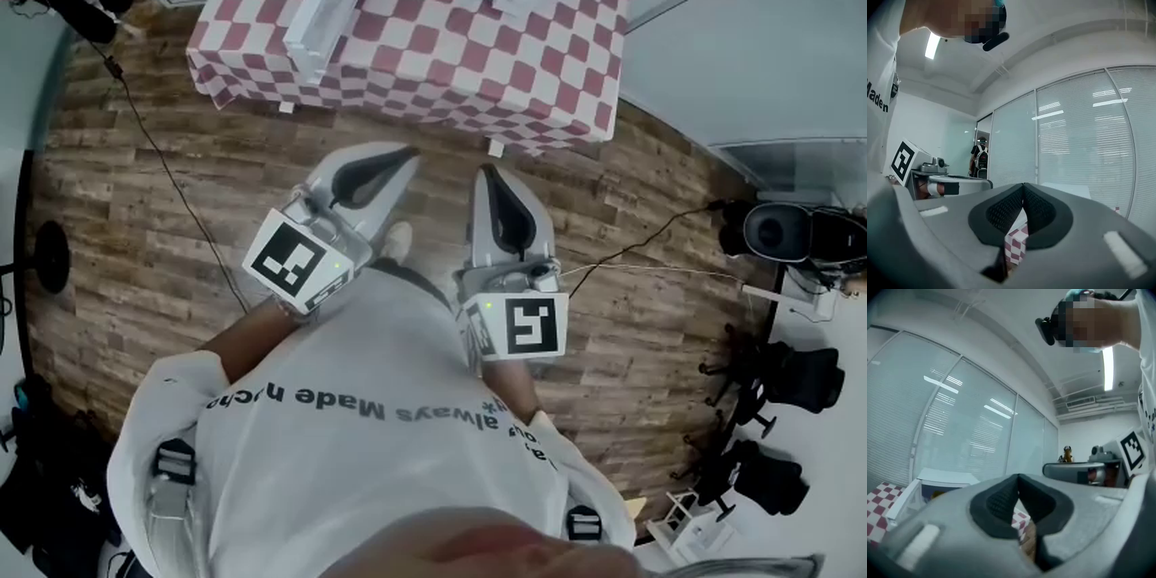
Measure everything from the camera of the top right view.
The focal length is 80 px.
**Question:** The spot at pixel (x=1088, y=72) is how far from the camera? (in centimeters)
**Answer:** 68.1 centimeters

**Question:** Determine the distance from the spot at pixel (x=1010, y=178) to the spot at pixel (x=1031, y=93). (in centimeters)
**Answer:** 155.5 centimeters

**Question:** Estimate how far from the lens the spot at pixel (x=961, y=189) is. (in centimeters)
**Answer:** 10.7 centimeters

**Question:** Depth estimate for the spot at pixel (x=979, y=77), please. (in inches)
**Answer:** 85.3 inches

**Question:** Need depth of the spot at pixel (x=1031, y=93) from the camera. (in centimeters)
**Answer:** 135.1 centimeters

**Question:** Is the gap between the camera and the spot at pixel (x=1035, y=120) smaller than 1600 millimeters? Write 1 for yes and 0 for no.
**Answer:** 1

